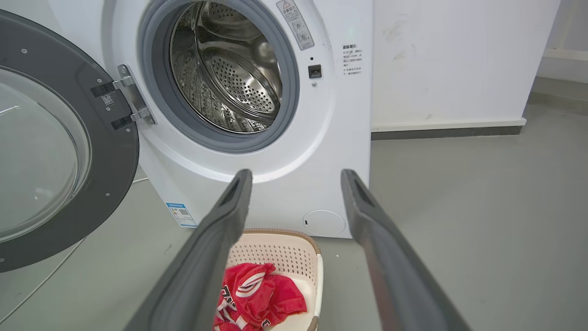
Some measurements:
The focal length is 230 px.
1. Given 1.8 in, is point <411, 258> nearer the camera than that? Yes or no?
No
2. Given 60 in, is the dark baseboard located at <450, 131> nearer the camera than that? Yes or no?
Yes
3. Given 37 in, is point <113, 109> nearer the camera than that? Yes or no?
Yes
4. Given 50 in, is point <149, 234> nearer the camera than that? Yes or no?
Yes
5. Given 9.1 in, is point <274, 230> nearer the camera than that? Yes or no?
No
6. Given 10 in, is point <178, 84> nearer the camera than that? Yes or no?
No
